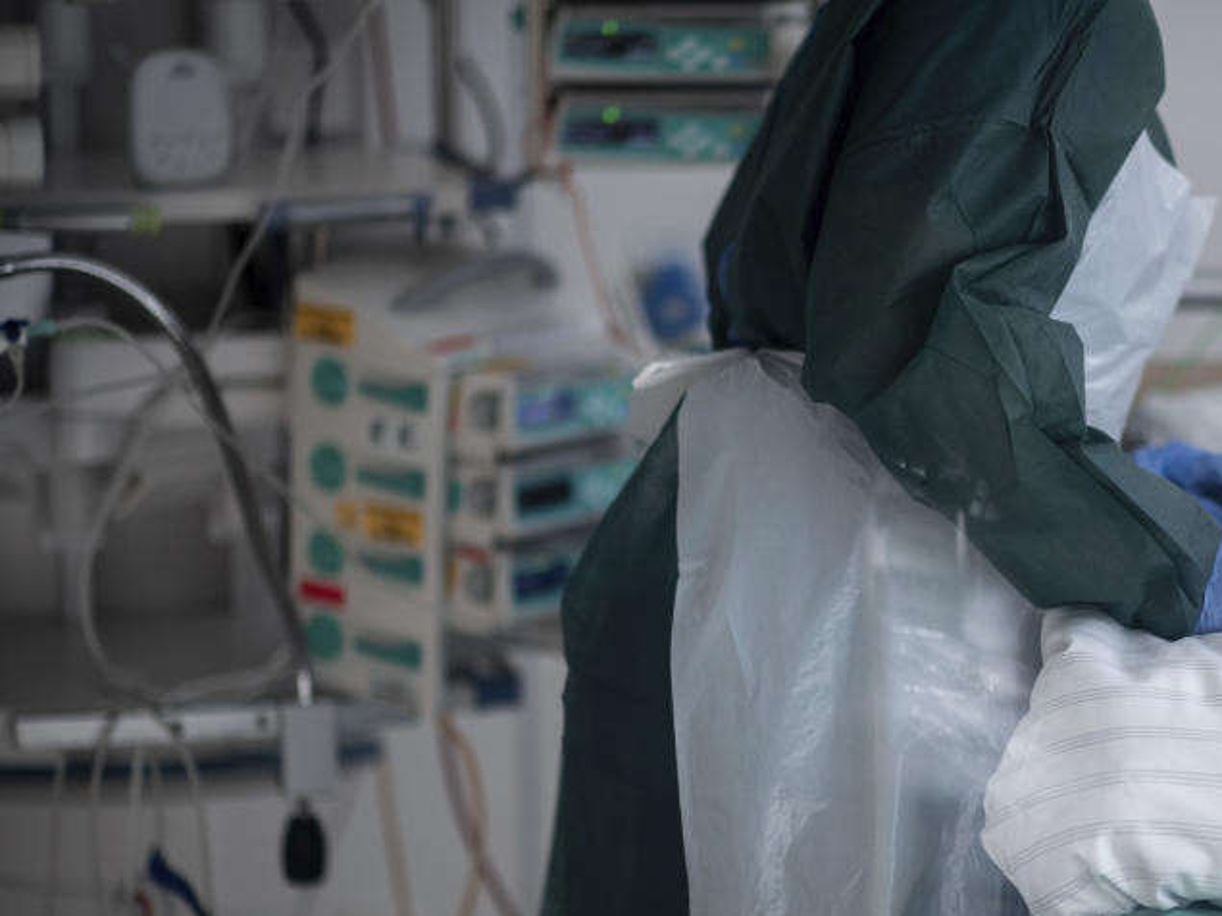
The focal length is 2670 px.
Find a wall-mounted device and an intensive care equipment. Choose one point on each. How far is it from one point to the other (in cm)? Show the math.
Wall-mounted device: pixel (657, 126), depth ≈ 260.3 cm
Intensive care equipment: pixel (443, 457), depth ≈ 248.1 cm
Offset across the image ≈ 37.7 cm
Depth offset = 260.3 - 248.1 = 12.2 cm
Total distance = √(offset across the image² + depth offset²) = √(37.7² + 12.2²) = 39.6 cm
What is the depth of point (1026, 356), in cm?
182.0
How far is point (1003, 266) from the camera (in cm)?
183.9
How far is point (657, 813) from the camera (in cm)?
203.6
